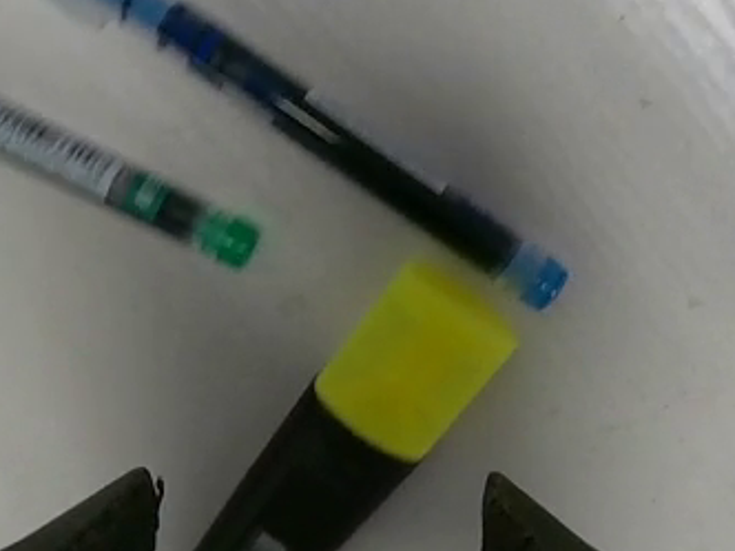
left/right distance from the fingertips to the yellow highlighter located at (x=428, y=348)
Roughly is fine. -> The lateral offset of the yellow highlighter from the gripper fingertips is 20 millimetres right.
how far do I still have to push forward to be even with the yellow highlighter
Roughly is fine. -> In the gripper's forward direction, the gap from the tips to the yellow highlighter measures 28 millimetres.
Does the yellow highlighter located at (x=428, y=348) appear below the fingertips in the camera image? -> No.
